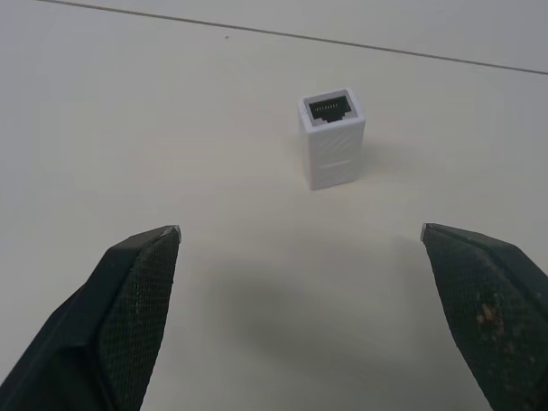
When you look at this photo, can you tell me which of the two, the surface at <126, 386> or the white coupler @ <332, 137>, is positioned farther away from the camera that took it?
white coupler @ <332, 137>

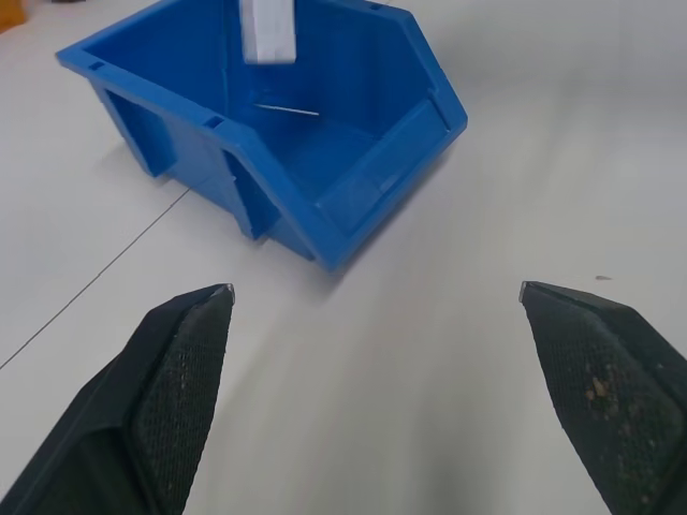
When you look at this photo, can you tell me which of the two, the surface at <663, 454> or the surface at <301, 359>, is positioned farther away from the camera that took it?
surface at <301, 359>

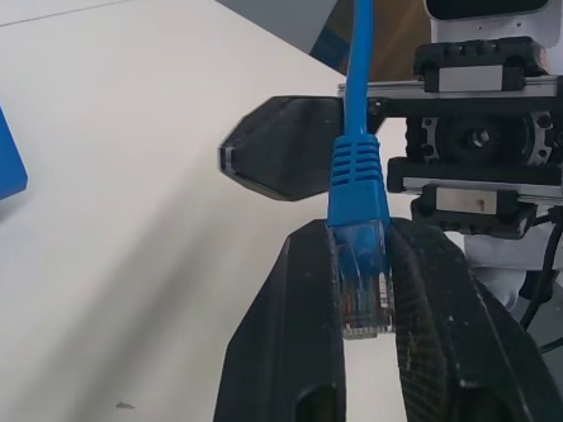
When you look at this photo, can you tell me which of the two, the surface at <310, 352> or the surface at <429, 167>, is positioned farther away from the camera that took it?
surface at <429, 167>

